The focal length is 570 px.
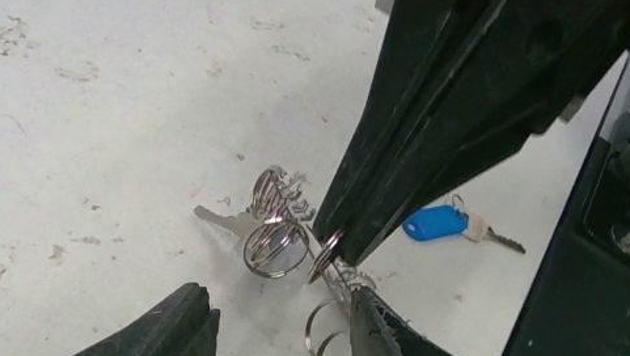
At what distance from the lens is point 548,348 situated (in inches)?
13.25

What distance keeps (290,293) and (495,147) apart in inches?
5.79

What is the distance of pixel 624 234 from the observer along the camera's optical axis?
1.393ft

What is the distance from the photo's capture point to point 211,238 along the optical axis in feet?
1.00

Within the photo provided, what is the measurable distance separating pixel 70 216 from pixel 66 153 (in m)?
0.04

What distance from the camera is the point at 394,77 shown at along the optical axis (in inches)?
6.07

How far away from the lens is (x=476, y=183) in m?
0.41

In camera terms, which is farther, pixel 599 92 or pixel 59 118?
pixel 599 92

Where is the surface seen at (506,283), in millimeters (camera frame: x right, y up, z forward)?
(122, -68, 360)

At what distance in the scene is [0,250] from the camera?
259 mm

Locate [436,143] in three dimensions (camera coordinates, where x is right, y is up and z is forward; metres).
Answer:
(0.032, 0.009, 0.152)

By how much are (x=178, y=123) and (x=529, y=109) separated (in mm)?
230

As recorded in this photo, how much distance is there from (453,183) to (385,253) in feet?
0.51

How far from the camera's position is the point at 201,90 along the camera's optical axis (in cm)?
37.6

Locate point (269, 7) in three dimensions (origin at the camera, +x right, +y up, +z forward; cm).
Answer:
(-3.7, 13.6, 46.6)

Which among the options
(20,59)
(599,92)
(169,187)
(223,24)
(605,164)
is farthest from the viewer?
(599,92)

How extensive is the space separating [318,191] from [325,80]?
4.34 inches

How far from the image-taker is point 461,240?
37.2 centimetres

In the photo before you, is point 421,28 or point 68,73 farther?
point 68,73

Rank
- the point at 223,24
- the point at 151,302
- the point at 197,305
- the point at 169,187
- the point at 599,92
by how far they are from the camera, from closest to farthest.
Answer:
the point at 197,305 < the point at 151,302 < the point at 169,187 < the point at 223,24 < the point at 599,92

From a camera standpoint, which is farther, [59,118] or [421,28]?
[59,118]

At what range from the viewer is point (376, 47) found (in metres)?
0.48

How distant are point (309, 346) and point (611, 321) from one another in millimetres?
216
